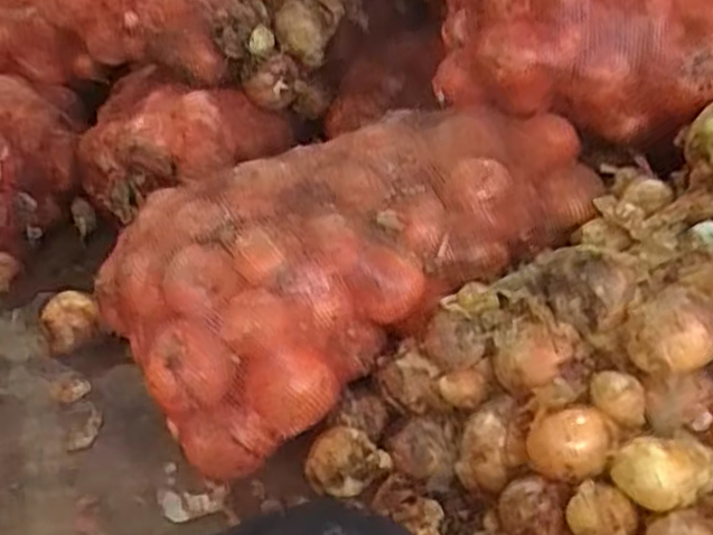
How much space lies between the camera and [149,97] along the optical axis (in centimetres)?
125.3

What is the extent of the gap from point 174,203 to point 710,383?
0.65 metres

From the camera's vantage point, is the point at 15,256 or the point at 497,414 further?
the point at 15,256

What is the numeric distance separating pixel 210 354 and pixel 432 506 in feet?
1.00

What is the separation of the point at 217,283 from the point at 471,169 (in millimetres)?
338

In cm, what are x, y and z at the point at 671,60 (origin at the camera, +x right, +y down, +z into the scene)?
(40.0, -26.3, 103.6)

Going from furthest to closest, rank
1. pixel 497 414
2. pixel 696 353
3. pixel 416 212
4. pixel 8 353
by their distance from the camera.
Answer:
pixel 8 353, pixel 416 212, pixel 497 414, pixel 696 353

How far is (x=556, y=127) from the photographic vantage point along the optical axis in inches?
40.39

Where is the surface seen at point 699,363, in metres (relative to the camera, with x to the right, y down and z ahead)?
(0.336, 0.095, 0.790)

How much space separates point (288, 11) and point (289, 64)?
0.09 meters

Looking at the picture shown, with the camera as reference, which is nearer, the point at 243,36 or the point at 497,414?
the point at 497,414

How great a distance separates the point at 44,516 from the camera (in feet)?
2.94

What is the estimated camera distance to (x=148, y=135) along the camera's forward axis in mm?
1187

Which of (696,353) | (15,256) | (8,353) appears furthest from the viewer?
(15,256)

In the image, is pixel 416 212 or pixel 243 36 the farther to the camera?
pixel 243 36

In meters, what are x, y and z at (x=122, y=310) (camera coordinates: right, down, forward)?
(-0.309, 0.057, 1.011)

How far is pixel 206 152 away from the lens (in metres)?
1.22

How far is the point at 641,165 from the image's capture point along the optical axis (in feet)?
3.48

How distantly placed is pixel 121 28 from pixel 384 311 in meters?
0.71

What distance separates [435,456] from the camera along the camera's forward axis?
0.89 meters

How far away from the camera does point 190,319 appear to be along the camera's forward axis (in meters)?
0.90

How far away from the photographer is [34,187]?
1382mm

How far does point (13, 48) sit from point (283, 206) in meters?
1.01
